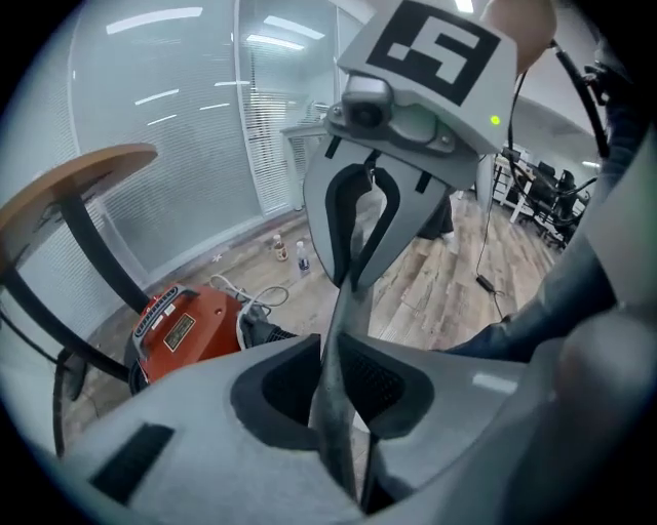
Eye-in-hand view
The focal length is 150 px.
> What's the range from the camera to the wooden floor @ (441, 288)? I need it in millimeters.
738 millimetres
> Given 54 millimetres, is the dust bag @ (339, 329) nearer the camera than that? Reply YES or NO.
NO
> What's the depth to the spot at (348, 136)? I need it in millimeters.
89 millimetres
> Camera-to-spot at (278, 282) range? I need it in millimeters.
818 millimetres
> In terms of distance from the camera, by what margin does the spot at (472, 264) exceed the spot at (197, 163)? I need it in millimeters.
118 millimetres
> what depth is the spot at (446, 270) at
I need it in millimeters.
839 millimetres
